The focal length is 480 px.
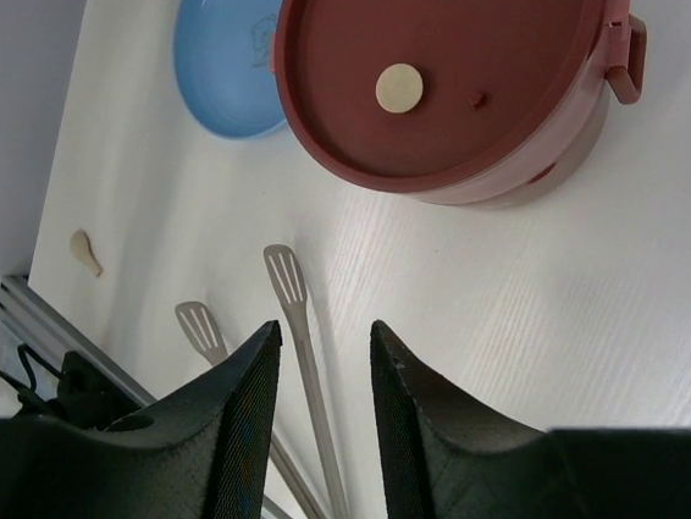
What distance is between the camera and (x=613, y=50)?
212 mm

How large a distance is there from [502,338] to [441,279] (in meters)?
0.062

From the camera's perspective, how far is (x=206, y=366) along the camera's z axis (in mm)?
499

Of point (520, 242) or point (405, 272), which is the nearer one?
point (520, 242)

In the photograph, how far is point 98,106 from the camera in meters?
0.586

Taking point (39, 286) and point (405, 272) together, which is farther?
point (39, 286)

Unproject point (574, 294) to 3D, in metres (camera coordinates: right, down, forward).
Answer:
(0.154, 0.024, 0.323)

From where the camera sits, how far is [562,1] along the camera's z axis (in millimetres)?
181

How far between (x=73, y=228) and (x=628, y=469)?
70.0 centimetres

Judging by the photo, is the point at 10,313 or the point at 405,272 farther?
the point at 10,313

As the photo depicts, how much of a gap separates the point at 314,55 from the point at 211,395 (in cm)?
19.6

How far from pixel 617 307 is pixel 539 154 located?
15.6 centimetres

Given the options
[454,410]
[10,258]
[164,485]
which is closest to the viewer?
[164,485]

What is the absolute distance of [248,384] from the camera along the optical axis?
95mm

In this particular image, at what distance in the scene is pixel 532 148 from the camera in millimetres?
197

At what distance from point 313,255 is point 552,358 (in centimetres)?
21.1

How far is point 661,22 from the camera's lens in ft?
0.972

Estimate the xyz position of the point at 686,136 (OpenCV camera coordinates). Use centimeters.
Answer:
(20.6, -7.4, 29.1)

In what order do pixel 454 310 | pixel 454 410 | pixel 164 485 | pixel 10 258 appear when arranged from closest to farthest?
pixel 164 485
pixel 454 410
pixel 454 310
pixel 10 258

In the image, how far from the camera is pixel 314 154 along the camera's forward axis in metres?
0.228

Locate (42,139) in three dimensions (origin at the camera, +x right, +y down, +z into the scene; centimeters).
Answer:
(-44.5, -17.5, 68.5)

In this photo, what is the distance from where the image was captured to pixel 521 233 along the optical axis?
0.340 meters

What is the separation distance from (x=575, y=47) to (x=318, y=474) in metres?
0.388
